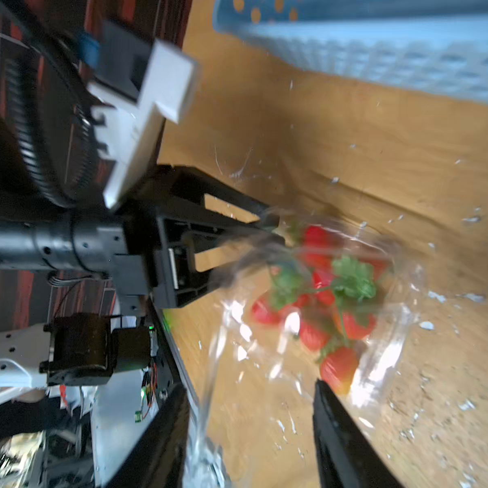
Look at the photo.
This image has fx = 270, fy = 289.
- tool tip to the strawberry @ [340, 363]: 10.4cm
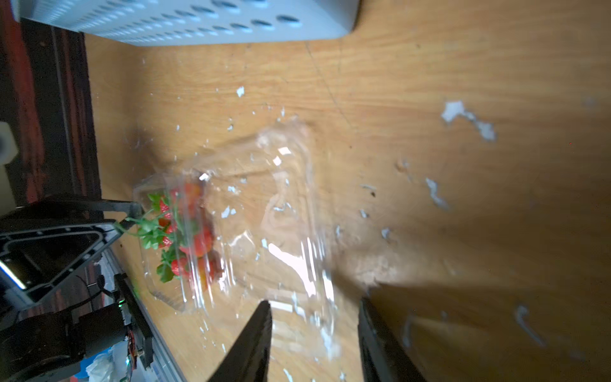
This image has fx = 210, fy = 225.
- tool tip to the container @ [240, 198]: 8.2cm
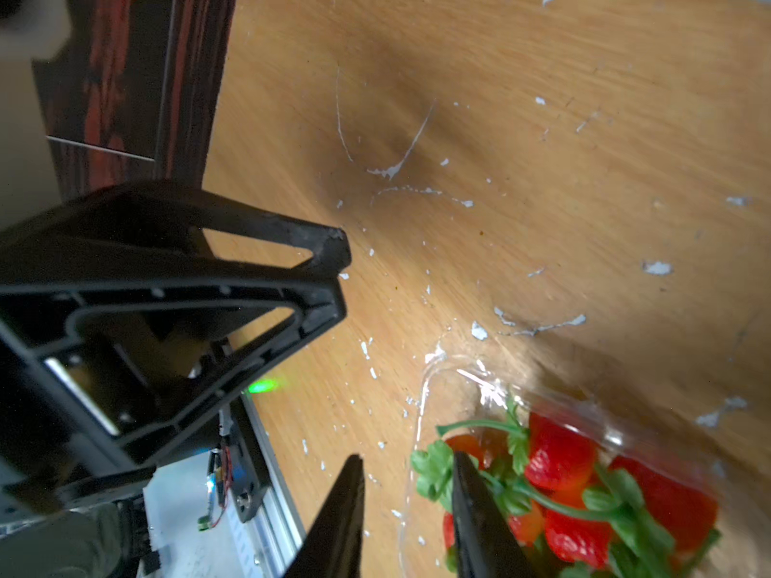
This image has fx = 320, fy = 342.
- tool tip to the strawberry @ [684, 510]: 8.0cm
